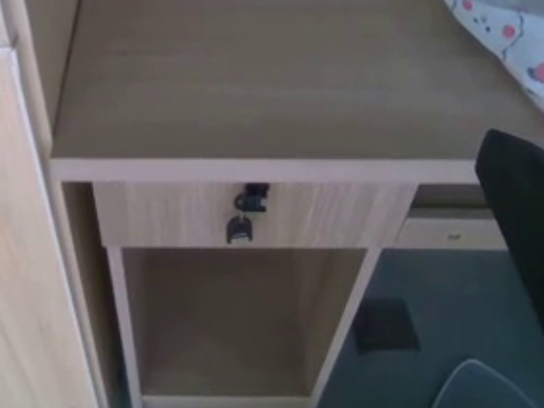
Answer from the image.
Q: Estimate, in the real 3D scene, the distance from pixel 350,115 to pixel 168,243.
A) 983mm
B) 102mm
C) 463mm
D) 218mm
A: D)
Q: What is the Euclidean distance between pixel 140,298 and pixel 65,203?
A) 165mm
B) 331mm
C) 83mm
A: B)
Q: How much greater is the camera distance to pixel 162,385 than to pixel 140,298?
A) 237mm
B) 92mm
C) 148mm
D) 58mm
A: C)
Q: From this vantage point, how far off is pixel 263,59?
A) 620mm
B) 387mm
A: A)
